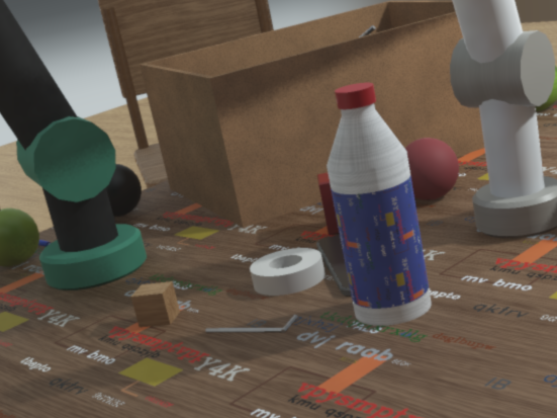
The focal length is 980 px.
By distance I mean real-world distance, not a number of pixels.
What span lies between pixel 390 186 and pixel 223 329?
0.20m

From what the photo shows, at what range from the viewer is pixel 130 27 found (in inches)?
98.53

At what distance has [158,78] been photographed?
4.026 ft

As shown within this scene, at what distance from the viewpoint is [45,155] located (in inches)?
38.11

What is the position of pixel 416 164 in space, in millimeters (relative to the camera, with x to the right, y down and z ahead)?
(145, -46, 1027)

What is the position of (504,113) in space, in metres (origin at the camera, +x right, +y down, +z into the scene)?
(0.203, -0.085, 0.882)

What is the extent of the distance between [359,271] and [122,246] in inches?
12.94

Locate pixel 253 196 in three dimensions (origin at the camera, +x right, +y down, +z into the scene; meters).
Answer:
(-0.028, -0.013, 1.099)

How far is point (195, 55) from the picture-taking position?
1.31 meters

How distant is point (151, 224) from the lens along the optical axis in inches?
46.84

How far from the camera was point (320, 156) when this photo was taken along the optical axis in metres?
1.12

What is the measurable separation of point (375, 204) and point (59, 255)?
0.41 metres

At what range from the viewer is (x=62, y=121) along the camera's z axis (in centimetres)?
96.9

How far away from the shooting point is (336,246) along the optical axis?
956 millimetres

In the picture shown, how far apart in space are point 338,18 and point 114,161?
50.6 cm

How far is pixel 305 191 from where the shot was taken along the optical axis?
1.12 meters

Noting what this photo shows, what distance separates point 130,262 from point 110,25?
5.140 feet

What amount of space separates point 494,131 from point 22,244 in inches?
21.36
